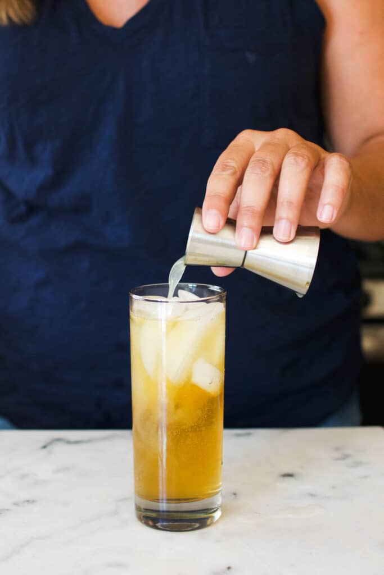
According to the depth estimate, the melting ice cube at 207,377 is 667 millimeters from the camera.
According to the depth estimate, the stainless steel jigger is 662 millimeters from the camera.
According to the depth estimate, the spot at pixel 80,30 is 902 millimeters from the camera.
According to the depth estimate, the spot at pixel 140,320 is 664 millimeters from the camera.
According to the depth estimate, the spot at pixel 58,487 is 727 millimeters from the camera.
